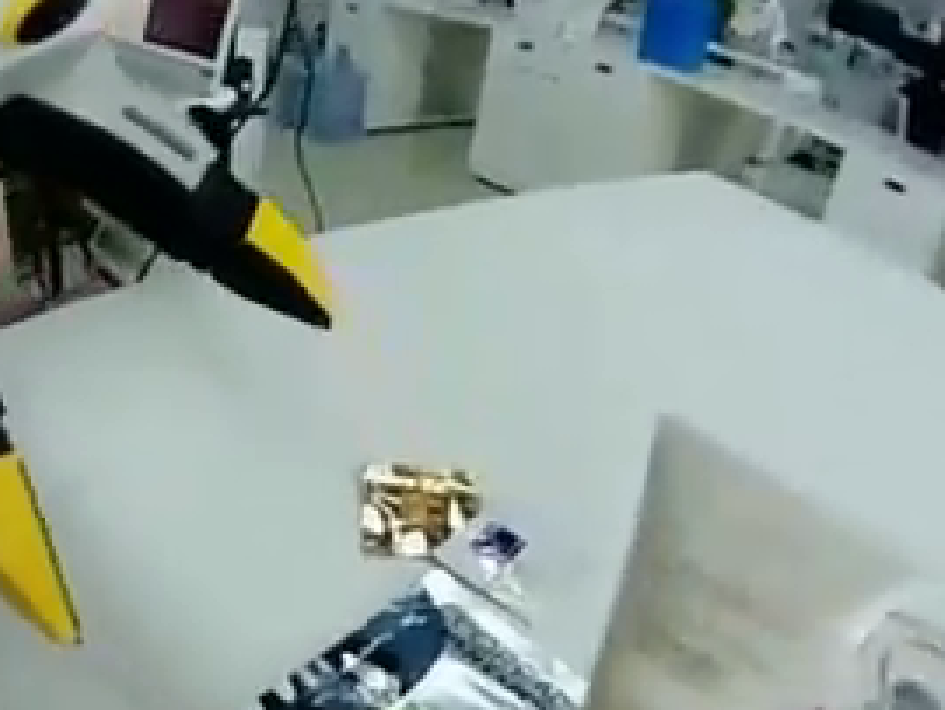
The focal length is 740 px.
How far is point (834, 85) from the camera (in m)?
3.422
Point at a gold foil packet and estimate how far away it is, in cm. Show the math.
Pixel: (414, 505)
Opposite edges: (362, 510), (477, 510)
Span in the image = 477 − 362 = 115 px
True span ≈ 6.1 cm
Distance from the camera = focal length × true span ÷ span in the image = 740 × 6.1 ÷ 115 = 39.3 cm
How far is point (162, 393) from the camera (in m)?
0.433
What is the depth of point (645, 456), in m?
0.456
